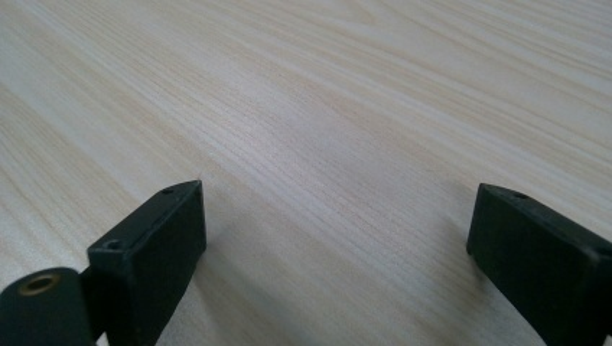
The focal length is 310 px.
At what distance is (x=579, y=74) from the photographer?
137 millimetres

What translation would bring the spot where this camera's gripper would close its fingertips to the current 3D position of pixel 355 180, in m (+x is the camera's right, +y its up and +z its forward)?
(0.009, 0.004, 0.000)

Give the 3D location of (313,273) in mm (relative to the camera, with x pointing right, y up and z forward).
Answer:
(3, -31, 98)

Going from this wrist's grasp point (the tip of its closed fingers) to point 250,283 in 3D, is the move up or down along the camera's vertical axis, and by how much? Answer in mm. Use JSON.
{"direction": "down", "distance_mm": 27}

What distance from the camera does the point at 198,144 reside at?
120 mm

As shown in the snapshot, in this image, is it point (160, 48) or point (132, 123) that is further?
point (160, 48)

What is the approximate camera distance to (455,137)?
122 mm

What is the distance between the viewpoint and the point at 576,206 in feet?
0.354

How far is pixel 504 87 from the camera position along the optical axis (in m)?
0.134

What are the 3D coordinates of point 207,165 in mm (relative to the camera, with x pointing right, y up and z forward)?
(-36, 3, 116)

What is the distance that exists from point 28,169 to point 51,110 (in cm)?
2.8

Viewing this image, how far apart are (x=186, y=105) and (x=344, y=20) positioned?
87 mm

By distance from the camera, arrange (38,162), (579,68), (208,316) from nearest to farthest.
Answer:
(208,316) → (38,162) → (579,68)

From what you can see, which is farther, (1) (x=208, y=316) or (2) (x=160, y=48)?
(2) (x=160, y=48)

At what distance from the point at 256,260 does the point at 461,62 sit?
0.123 m

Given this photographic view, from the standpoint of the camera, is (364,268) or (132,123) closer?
(364,268)

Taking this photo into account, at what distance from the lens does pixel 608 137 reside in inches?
4.78

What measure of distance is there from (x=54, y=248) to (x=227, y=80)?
8.8cm

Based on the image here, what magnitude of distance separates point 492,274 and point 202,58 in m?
0.138

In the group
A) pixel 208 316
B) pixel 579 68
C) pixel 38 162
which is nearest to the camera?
pixel 208 316

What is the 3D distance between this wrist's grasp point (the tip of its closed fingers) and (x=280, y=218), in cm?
2.0

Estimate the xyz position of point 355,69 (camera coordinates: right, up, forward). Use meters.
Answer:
(0.022, 0.046, 0.139)

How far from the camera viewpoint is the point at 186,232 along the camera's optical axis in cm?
7.3

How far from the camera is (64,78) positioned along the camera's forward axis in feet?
0.447

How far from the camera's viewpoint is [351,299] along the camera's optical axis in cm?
9.4

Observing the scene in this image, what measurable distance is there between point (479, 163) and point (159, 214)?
4.29 inches

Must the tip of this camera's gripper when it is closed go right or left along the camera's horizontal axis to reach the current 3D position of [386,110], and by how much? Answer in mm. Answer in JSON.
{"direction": "right", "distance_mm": 24}
